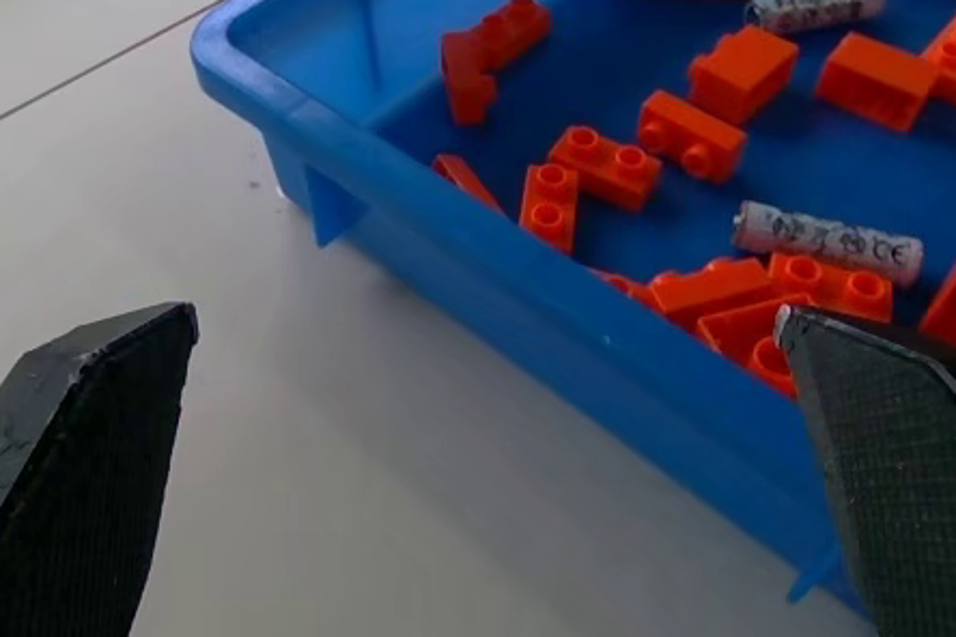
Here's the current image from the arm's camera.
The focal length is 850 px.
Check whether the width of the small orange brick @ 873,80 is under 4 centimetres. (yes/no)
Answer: yes
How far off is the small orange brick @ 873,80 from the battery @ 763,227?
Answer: 7.2 centimetres
